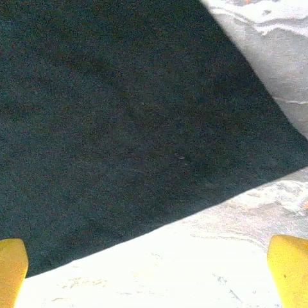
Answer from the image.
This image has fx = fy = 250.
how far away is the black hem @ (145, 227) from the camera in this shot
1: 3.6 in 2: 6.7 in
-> 2
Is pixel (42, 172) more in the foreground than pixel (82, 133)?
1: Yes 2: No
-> 2
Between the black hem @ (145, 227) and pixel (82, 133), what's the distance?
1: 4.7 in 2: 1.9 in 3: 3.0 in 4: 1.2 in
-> 3
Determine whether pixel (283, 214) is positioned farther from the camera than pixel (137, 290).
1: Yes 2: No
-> 2
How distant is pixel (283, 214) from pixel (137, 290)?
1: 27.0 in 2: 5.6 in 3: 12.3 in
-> 2
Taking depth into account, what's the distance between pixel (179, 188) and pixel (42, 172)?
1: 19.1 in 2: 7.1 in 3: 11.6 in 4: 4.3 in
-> 4
